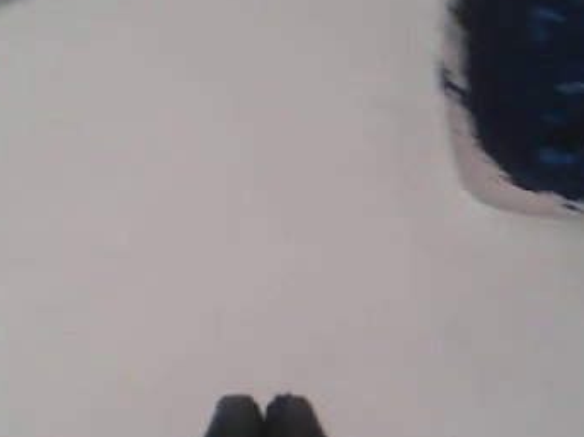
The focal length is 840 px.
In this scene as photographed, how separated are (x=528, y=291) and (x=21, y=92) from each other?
1.385ft

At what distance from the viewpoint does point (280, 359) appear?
1.627 feet

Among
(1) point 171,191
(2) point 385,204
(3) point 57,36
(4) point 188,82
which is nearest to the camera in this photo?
(2) point 385,204

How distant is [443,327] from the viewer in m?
0.48

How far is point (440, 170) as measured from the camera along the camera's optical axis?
53.8cm

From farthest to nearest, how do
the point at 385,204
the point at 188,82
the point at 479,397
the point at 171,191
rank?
the point at 188,82
the point at 171,191
the point at 385,204
the point at 479,397

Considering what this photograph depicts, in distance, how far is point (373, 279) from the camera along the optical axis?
50.9cm

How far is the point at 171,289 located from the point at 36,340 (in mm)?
96

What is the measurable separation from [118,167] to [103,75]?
0.09 meters

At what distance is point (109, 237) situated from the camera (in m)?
0.57

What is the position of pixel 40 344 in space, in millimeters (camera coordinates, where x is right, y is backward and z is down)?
(-165, -543, 83)

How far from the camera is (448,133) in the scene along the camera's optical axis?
0.53 meters

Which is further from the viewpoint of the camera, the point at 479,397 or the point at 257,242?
the point at 257,242

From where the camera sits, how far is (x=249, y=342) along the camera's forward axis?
50.7 cm

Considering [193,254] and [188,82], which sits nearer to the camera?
[193,254]

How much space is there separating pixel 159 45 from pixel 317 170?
0.613 ft

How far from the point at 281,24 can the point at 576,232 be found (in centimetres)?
27.1

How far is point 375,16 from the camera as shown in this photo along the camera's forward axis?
618 millimetres

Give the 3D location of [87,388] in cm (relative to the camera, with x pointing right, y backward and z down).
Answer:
(-12.8, -51.7, 10.6)

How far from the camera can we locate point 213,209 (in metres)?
0.56

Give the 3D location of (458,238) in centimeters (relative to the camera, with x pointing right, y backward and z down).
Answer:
(10.0, -51.1, 1.2)

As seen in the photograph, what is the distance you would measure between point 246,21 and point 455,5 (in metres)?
0.16

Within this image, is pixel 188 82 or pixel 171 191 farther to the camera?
pixel 188 82
